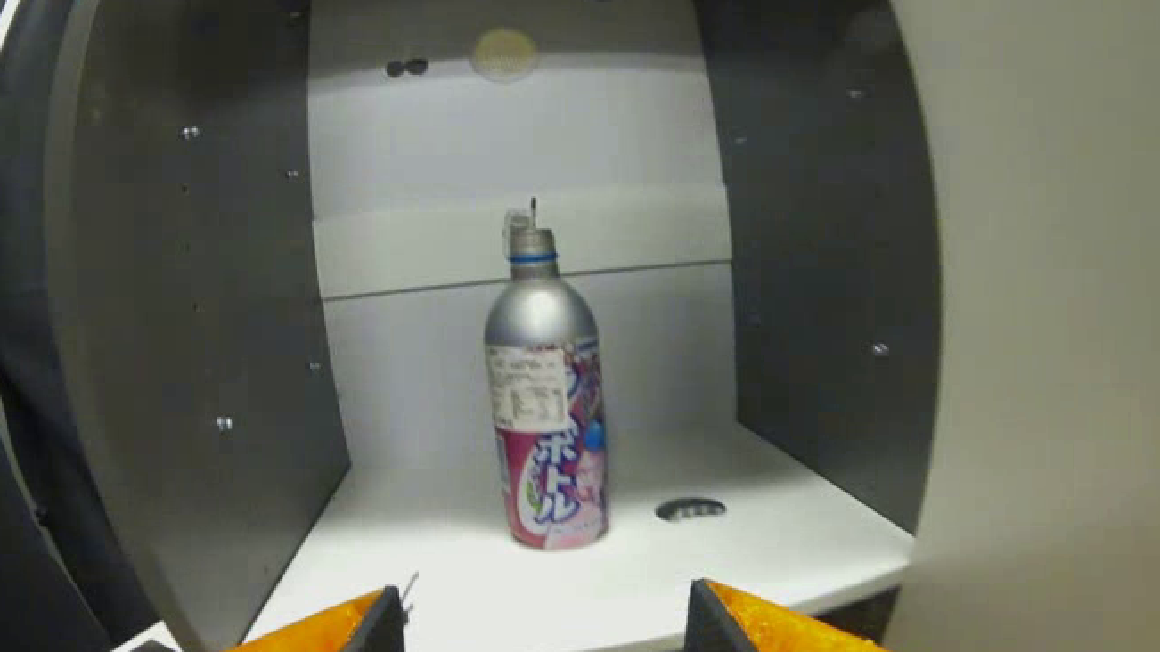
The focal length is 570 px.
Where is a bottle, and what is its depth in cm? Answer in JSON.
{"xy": [540, 334], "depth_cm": 27.8}
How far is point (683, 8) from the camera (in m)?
0.424
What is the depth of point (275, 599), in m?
0.252
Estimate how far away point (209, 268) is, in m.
0.247
